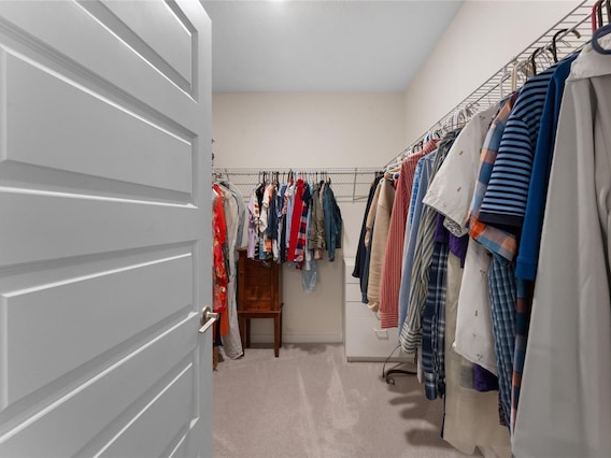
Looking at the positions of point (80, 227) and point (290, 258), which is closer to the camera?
point (80, 227)

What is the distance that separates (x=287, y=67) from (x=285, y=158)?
32.5 inches

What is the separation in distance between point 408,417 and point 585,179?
69.4 inches

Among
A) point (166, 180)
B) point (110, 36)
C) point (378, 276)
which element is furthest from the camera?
point (378, 276)

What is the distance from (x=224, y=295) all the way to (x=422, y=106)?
2.26 meters

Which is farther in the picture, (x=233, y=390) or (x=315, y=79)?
(x=315, y=79)

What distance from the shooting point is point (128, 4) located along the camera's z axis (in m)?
0.65

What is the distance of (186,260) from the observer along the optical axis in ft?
2.97

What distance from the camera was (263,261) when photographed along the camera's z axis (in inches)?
108

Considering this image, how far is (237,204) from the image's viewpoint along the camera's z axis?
268cm

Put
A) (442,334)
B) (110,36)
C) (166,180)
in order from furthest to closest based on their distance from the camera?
(442,334) → (166,180) → (110,36)

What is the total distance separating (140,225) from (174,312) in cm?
28

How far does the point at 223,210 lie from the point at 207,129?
4.78 ft

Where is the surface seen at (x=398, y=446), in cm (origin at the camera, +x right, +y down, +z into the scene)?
(49, 115, 158)

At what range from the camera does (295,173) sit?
9.78 ft

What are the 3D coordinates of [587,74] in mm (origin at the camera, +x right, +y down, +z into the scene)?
(546, -298, 563)

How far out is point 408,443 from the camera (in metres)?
1.60

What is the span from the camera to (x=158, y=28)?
2.50 ft

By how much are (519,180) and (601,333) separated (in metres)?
0.34

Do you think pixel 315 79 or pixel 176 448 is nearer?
pixel 176 448

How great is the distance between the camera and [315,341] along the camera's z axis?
9.93ft

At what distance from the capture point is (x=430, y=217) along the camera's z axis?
1.06 meters

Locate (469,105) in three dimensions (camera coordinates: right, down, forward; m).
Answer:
(0.66, -0.50, 1.19)
